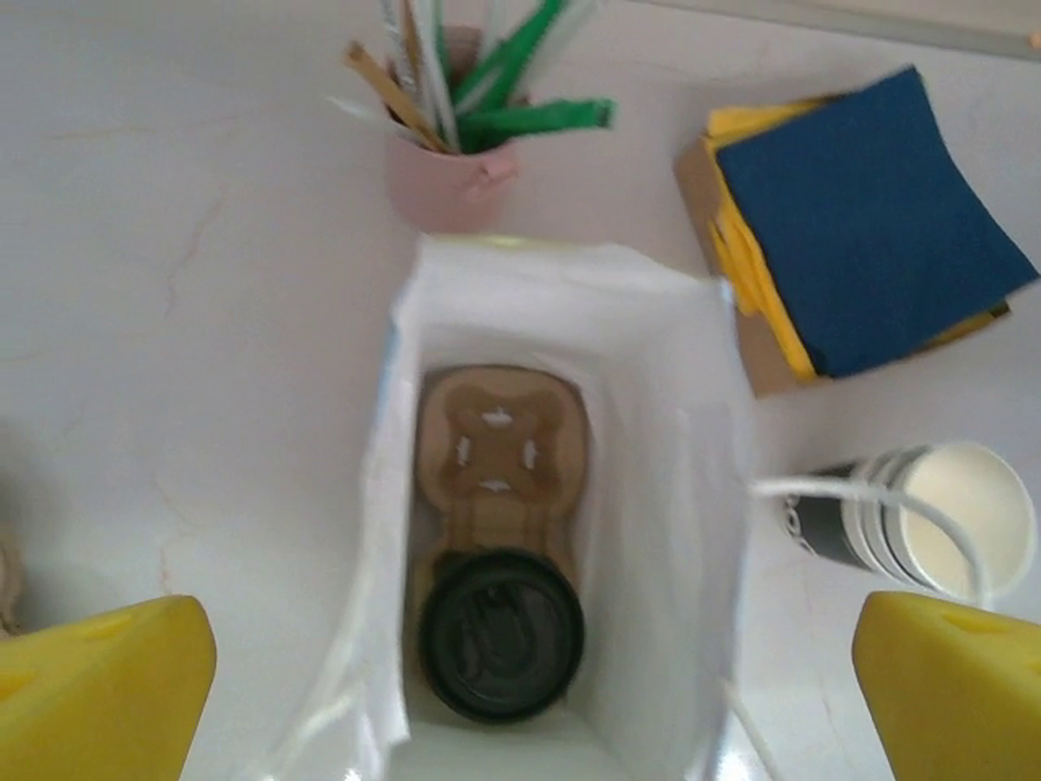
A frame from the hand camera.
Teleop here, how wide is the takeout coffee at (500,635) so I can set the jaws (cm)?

8.5

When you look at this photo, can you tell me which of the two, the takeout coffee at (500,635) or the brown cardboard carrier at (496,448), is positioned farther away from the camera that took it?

brown cardboard carrier

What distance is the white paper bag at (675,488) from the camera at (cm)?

27.3

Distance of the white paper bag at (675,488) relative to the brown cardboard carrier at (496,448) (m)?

0.210

